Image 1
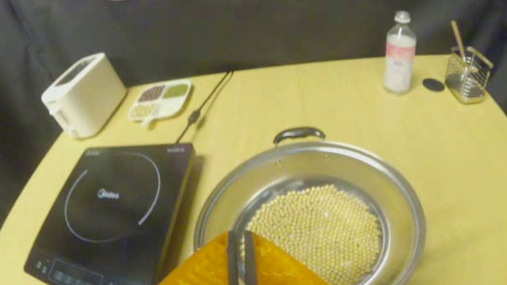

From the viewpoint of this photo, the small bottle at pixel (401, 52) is 458 mm away.
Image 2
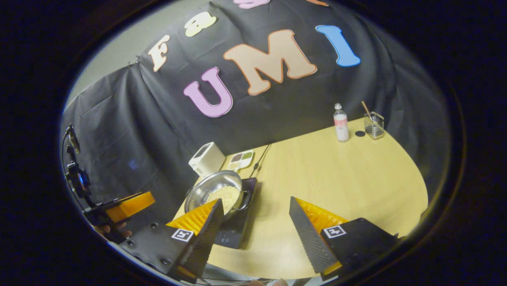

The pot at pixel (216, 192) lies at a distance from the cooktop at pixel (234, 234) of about 225 mm.
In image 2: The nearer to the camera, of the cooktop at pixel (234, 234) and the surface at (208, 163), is the cooktop at pixel (234, 234).
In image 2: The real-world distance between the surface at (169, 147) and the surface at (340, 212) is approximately 972 mm.
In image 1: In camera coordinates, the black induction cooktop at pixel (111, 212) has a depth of 361 mm.
